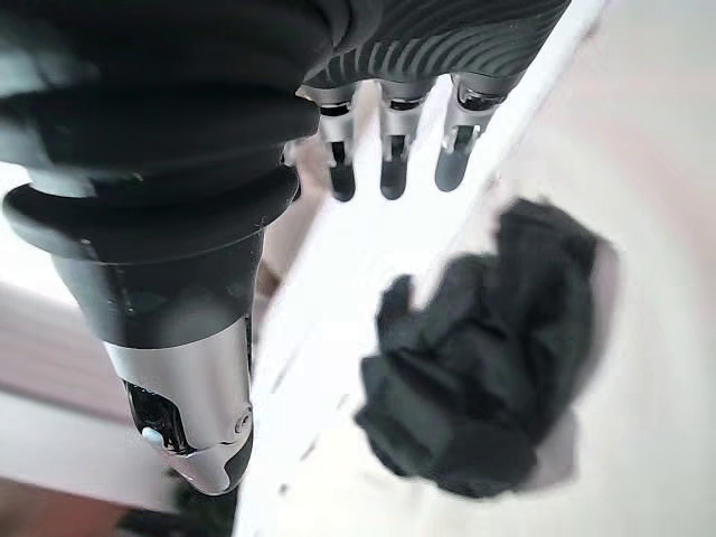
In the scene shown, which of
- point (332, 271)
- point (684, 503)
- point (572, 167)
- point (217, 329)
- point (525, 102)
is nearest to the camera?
point (217, 329)

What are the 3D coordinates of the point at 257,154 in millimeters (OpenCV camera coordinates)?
(-14, -20, 56)

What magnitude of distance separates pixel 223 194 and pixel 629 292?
364mm

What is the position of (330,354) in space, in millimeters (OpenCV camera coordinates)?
(-29, 159, 775)

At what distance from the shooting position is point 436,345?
1.266 feet

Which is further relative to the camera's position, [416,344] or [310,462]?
[310,462]

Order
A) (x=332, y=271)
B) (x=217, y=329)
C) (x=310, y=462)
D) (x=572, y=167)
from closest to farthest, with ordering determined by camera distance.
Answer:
(x=217, y=329), (x=572, y=167), (x=310, y=462), (x=332, y=271)

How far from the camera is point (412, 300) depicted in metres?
0.58

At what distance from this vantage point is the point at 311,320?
0.97 meters

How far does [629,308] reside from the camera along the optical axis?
0.989 feet

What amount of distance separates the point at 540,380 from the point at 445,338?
9.5cm

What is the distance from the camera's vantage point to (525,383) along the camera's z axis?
0.32 m

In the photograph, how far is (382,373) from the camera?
0.40 meters

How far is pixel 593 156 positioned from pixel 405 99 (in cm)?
38.0

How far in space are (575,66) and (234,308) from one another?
594 mm

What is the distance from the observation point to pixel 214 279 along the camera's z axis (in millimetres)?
57

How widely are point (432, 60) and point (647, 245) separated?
1.074 ft

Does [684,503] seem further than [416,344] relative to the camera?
No

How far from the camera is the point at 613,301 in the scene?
0.31 m

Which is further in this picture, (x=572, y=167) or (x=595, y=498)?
(x=572, y=167)

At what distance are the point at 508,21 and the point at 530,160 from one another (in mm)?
461

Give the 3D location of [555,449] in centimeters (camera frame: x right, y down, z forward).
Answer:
(18.4, 14.7, 31.1)

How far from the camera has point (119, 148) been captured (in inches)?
1.66
